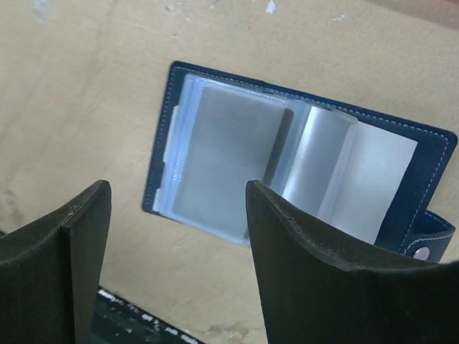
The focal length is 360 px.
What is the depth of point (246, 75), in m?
0.213
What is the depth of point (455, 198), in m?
0.198
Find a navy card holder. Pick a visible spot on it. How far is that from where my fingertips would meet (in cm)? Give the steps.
Where the fingertips would meet: at (177, 187), depth ≈ 15.0 cm
Navy card holder: at (351, 161), depth ≈ 18.7 cm
Forward = object depth - fingertip depth = 18.7 - 15.0 = 3.7 cm
Right of the fingertips ≈ 9.1 cm
Down from the fingertips ≈ -1.0 cm
Straight-line distance = √(forward² + right² + down²) = √(3.7² + 9.1² + (-1.0)²) = 9.9 cm
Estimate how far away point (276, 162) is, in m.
0.210
